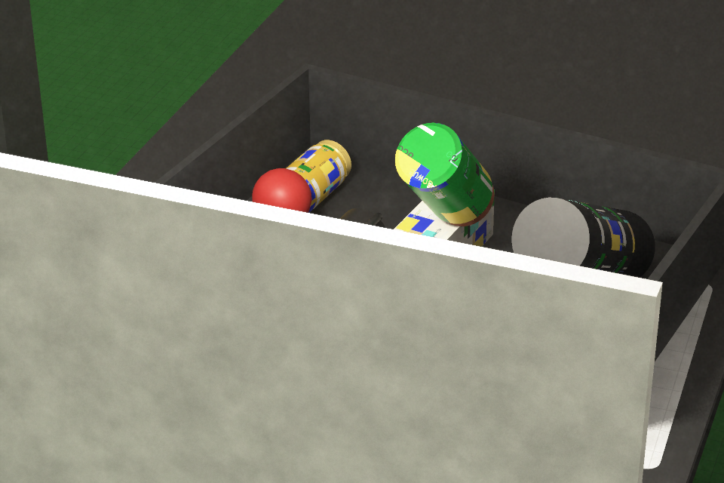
Of the two, the spot at pixel column 667, row 70 and the jar near column 445, row 174, which is closest to the camera?
A) the spot at pixel column 667, row 70
B) the jar near column 445, row 174
Answer: B
Can you tell how far the bottle near column 584, row 236 is from the camera?
A) 3.22 meters
B) 1.87 meters
C) 0.63 meters
D) 1.09 meters
Answer: B
which one closer to camera, the spot at pixel column 382, row 167 or the spot at pixel column 215, row 389?
A) the spot at pixel column 382, row 167
B) the spot at pixel column 215, row 389
Answer: B
Can you tell me whether the spot at pixel column 489, row 357 or the spot at pixel column 239, row 162 is closer to the camera?
A) the spot at pixel column 239, row 162
B) the spot at pixel column 489, row 357
Answer: B
How far apart, point to point, are the spot at pixel column 239, row 69 and the jar near column 445, row 174?
A) 0.71 meters
B) 1.24 meters
Answer: A
what depth is the spot at pixel column 239, row 69 at
A) 1.77 meters
B) 2.62 meters
C) 1.19 meters
D) 3.88 meters
Answer: B
What's the camera depth reading for the spot at pixel column 506, row 103?
A) 2.52 meters
B) 1.58 meters
Answer: A
